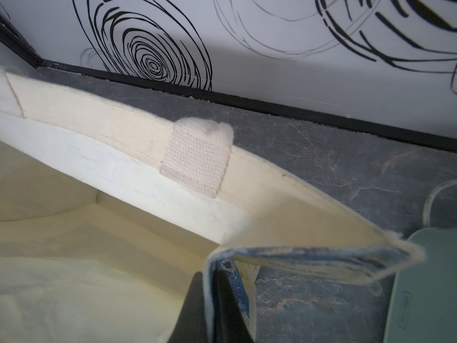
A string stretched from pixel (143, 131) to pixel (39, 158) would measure 12.3 centimetres.
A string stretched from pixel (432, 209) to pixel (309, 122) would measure 21.6 centimetres.
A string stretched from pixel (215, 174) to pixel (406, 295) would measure 31.5 centimetres.
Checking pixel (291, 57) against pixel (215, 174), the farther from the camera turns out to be pixel (291, 57).
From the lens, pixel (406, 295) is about 26.3 centimetres away.
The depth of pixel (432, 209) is 32.2 centimetres.
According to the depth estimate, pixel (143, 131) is 10.5 centimetres from the camera.
